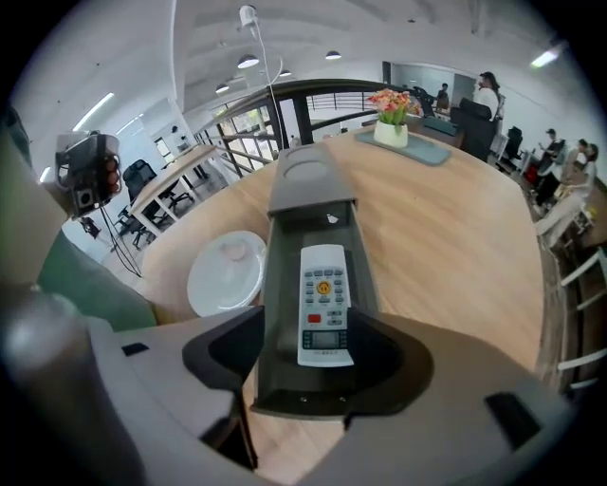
For this image, determine the depth of the long grey storage box at (308, 175). Report lengths in millimetres.
In camera coordinates, the long grey storage box at (308, 175) has a depth of 223 millimetres.
Can you measure the white round dish at (225, 270) to the long grey storage box at (308, 175) in millimetres?
Between the white round dish at (225, 270) and the long grey storage box at (308, 175), the distance is 205 millimetres.
quick q: the white round dish at (225, 270) under 100 millimetres from the cam? Yes or no?
No.
Is the spot at pixel (368, 314) nearer to the point the photo was taken from than the white remote control at (324, 302)? Yes or no?
Yes.
Looking at this photo, what's the depth of the spot at pixel (196, 230) in millimetres?
The range from the camera to the spot at pixel (196, 230) is 303 millimetres.
Quick one: how much further out is the spot at pixel (190, 195) than the spot at pixel (291, 149) in millimetres?
How much farther the spot at pixel (190, 195) is than the spot at pixel (291, 149) from the camera: 2012 millimetres.
